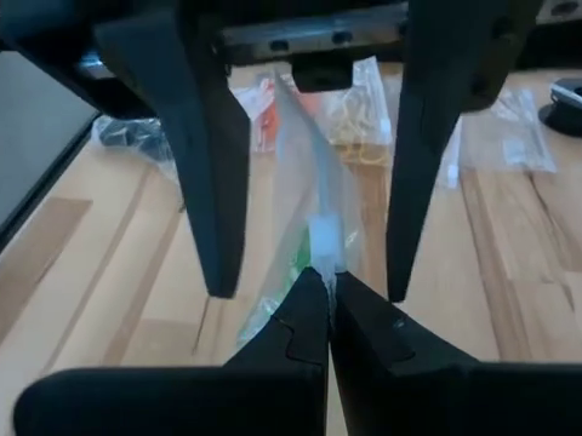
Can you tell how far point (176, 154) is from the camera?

Somewhere near 4.4 inches.

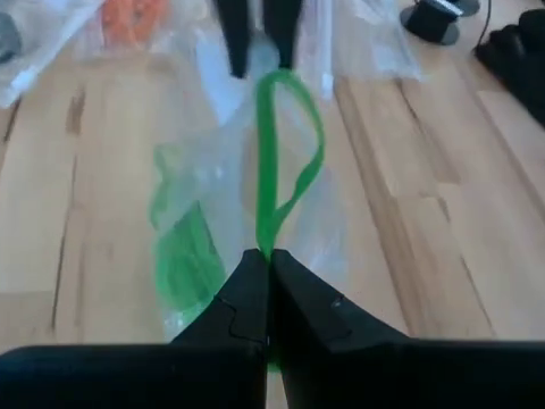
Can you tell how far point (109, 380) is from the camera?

Somewhere near 1.3 inches.

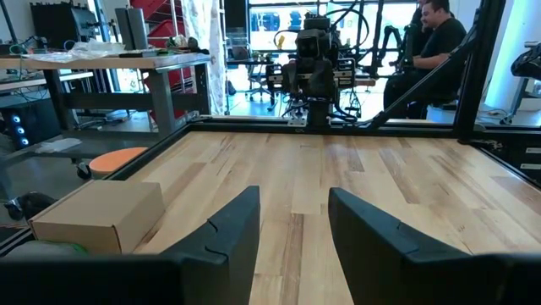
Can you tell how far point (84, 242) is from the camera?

Somewhere near 12.1 inches.

